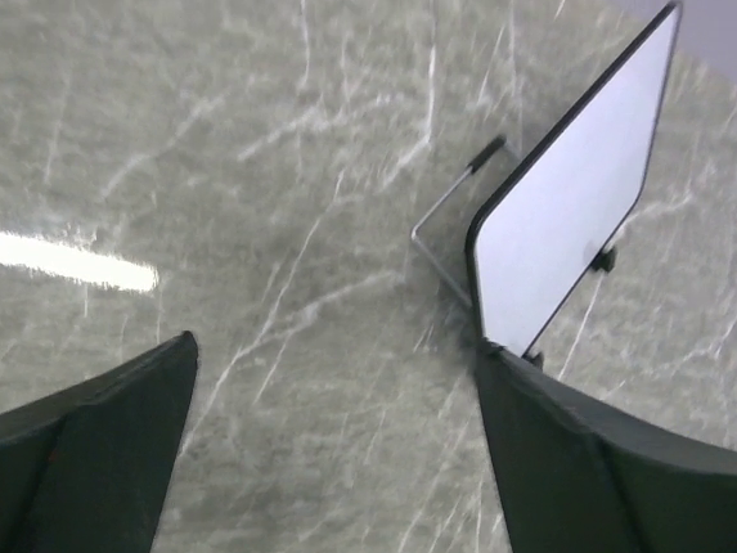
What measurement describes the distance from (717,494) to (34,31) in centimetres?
42.8

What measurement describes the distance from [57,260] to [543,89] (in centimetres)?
48.4

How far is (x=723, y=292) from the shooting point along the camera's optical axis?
0.64m

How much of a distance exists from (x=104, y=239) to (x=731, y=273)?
2.371ft

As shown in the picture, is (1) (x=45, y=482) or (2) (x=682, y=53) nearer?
(1) (x=45, y=482)

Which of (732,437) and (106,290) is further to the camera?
(732,437)

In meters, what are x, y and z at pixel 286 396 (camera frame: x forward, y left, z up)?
(0.380, 0.063, -0.092)

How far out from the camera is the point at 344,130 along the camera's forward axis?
1.410 ft

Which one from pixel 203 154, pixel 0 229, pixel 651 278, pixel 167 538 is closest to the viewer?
pixel 0 229

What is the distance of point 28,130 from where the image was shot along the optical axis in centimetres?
32.6

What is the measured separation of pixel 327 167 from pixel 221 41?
12.6cm

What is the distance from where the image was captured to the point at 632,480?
0.07 m

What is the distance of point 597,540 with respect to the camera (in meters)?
0.07

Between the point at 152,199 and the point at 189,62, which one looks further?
the point at 189,62

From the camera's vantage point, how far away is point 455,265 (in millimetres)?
464

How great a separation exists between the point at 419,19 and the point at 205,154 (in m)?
0.25

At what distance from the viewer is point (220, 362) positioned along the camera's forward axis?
0.36 meters

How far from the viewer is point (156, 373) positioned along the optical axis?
4.65 inches

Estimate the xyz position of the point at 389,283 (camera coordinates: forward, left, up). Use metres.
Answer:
(0.431, -0.017, -0.006)

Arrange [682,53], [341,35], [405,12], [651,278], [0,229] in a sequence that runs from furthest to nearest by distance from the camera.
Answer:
[682,53], [651,278], [405,12], [341,35], [0,229]

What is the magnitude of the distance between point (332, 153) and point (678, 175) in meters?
0.46

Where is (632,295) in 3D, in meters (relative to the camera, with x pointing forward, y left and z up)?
(0.566, -0.294, -0.021)

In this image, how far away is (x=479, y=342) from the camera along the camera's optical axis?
370mm
